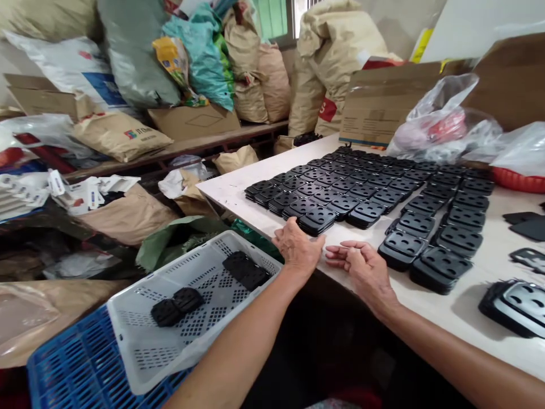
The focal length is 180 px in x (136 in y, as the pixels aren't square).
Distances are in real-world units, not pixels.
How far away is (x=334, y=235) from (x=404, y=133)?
53.6cm

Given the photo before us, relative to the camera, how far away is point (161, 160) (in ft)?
3.94

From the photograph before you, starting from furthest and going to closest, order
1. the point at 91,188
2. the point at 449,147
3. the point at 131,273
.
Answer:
the point at 131,273 > the point at 91,188 > the point at 449,147

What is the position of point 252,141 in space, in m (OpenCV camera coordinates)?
(-0.202, -0.879, 1.898)

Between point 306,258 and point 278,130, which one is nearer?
point 306,258

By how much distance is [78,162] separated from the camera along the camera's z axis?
49.23 inches

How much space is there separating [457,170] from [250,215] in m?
0.71

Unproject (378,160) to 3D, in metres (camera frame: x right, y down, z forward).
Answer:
(0.411, -0.225, 0.666)

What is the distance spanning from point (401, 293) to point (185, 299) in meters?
0.65

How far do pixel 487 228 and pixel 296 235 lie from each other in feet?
1.53

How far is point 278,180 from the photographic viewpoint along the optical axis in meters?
0.62

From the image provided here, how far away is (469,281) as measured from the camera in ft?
0.98

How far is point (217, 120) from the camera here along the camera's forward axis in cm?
147.0

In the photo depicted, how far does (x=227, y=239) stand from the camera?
27.49 inches

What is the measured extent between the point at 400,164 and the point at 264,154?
5.387 feet

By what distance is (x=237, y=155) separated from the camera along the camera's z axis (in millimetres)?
1435

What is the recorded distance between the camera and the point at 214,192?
68.8 centimetres

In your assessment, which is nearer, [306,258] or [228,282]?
[306,258]

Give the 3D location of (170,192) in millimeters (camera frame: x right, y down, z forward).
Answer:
(-679, -103, 1249)

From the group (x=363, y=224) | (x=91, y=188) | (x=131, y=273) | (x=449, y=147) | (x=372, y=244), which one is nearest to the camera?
(x=372, y=244)

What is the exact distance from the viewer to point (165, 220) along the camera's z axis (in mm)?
1294

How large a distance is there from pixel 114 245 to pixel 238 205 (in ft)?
3.36

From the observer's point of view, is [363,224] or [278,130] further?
[278,130]
